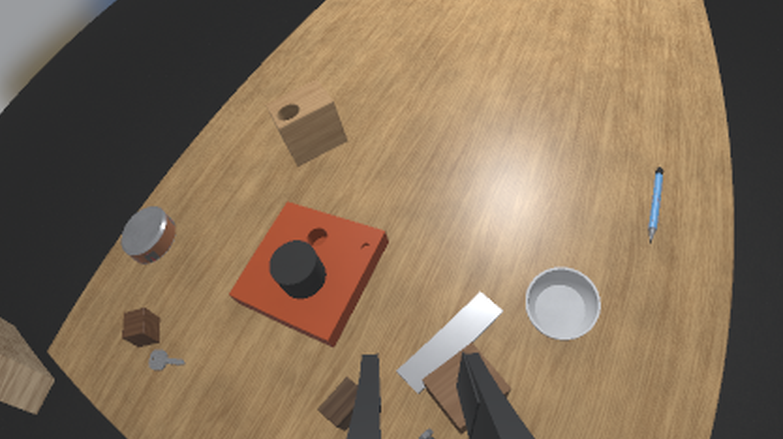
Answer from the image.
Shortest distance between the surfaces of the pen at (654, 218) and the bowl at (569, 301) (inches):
4.1 inches
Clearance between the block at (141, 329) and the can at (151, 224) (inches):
3.6 inches
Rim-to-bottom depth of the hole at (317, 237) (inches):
0.8 inches
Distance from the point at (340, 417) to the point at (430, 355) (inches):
4.4 inches
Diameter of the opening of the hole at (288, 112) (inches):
1.3 inches
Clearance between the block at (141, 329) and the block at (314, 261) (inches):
4.7 inches
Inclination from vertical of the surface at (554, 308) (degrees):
90 deg
